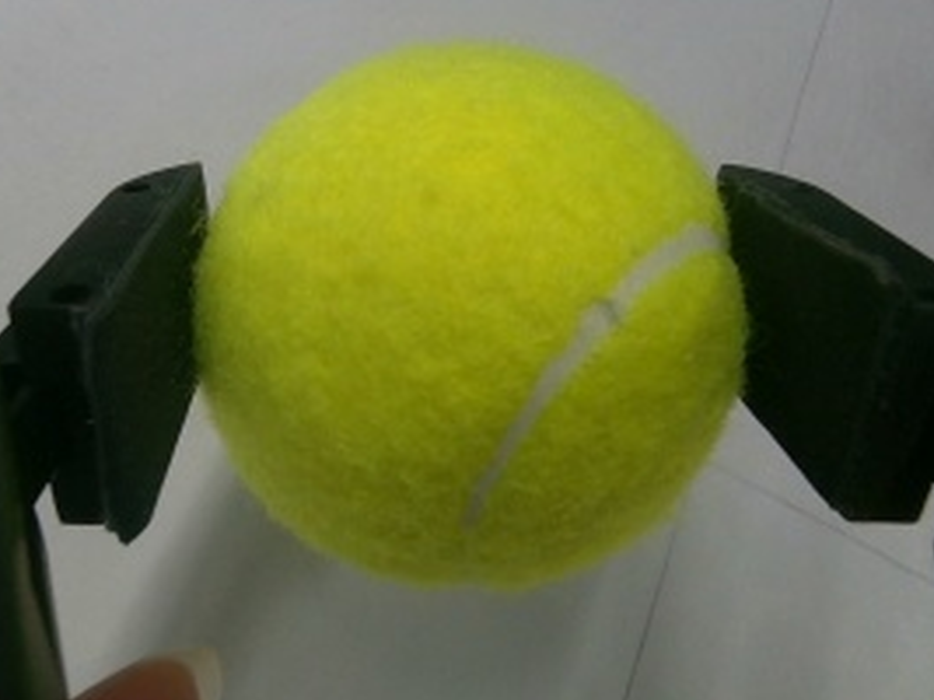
Q1. teleop here, will the tennis ball fit between the pads at 4 cm open? Return a boolean.
A1. False

